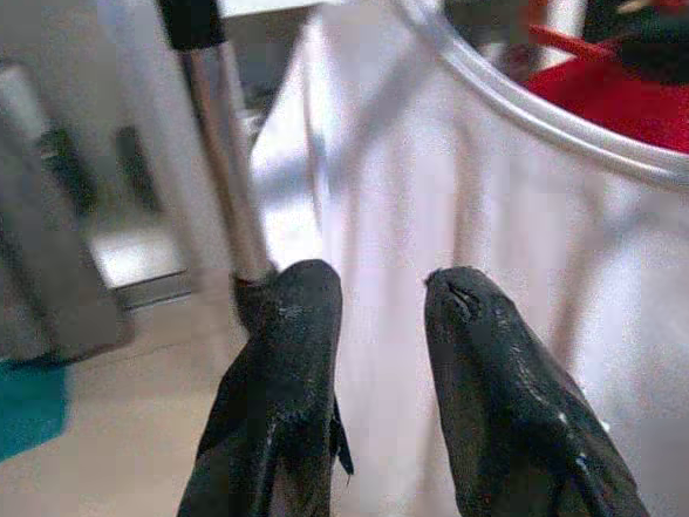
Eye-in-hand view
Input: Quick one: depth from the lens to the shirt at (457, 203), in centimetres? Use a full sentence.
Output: Seen from the camera, the shirt at (457, 203) lies at a depth of 30.8 centimetres.
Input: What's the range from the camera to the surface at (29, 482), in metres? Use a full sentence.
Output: The camera is separated from the surface at (29, 482) by 0.916 metres.
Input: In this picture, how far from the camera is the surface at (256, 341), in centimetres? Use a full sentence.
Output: The estimated depth of the surface at (256, 341) from the camera is 7.3 centimetres.
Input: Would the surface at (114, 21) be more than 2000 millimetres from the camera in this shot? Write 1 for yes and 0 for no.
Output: 0
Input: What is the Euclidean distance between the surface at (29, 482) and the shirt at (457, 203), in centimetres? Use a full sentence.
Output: From the surface at (29, 482) to the shirt at (457, 203) it is 102.4 centimetres.
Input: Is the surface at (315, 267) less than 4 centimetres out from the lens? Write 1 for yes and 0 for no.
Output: 0
